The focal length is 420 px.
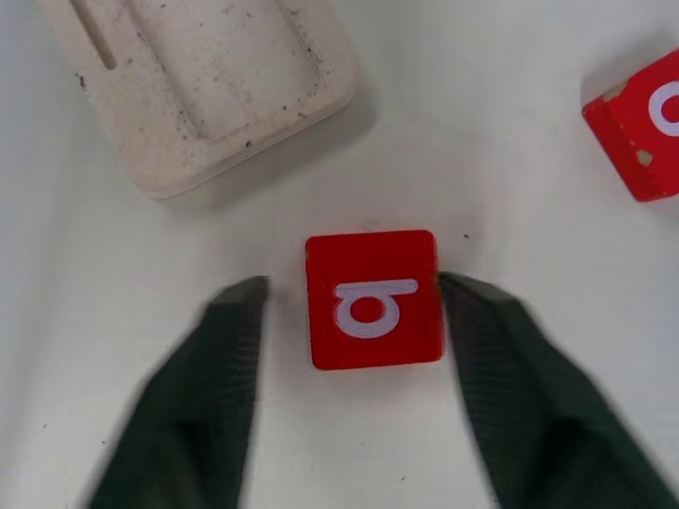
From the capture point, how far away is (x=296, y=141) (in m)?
0.105

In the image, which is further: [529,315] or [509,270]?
[509,270]

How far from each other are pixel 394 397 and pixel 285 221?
0.051 meters

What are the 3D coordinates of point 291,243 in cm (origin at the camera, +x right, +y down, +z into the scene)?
(-1.1, -0.3, 10.6)

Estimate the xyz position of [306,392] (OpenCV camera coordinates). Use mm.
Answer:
(-7, 34, 101)

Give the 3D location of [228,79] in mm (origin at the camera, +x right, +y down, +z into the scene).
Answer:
(-25, -42, 100)

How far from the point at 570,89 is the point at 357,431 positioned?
10.5 centimetres

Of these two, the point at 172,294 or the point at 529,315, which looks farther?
the point at 172,294

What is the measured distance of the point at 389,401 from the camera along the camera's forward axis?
0.102 meters

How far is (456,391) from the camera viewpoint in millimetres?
102

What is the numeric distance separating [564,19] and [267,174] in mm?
89

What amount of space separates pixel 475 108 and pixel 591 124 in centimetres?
3.0

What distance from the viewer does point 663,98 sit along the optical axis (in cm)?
9.9

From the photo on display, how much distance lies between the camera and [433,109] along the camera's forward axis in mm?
109

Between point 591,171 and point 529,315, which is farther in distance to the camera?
point 591,171

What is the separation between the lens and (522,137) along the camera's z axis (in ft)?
0.361

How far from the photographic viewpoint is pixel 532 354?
0.068m

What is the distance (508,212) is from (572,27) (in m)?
0.053

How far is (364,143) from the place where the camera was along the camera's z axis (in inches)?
4.21

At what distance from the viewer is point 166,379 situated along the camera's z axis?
0.072 meters

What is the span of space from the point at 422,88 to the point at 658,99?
5.6 cm
